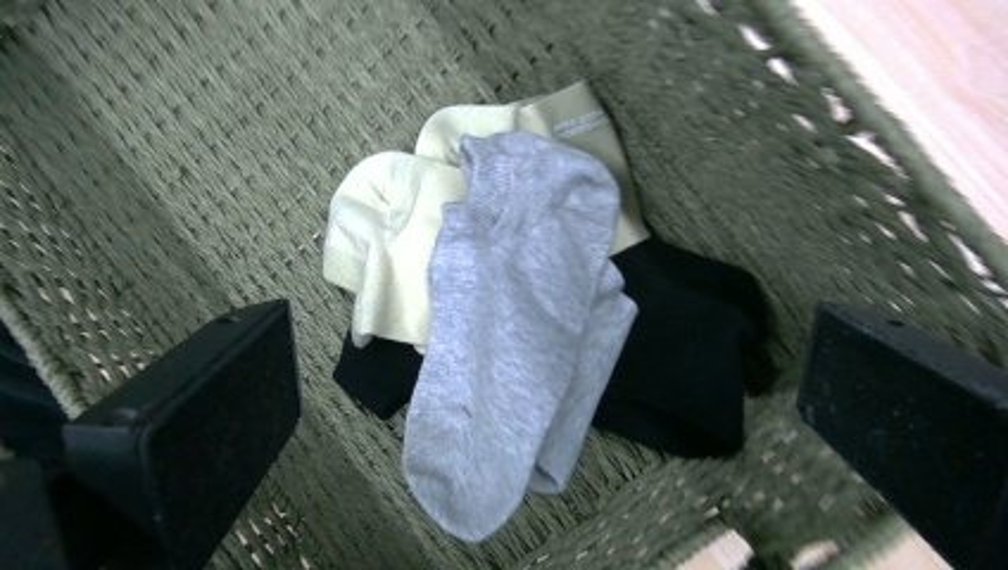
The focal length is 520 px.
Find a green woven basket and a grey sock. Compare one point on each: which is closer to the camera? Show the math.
Green woven basket: at (198, 110), depth: about 26.3 cm
Grey sock: at (519, 260), depth: about 18.8 cm
Depths: 18.8 < 26.3
Answer: grey sock
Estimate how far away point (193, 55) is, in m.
0.264
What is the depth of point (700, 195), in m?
0.234
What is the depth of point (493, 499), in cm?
17.4
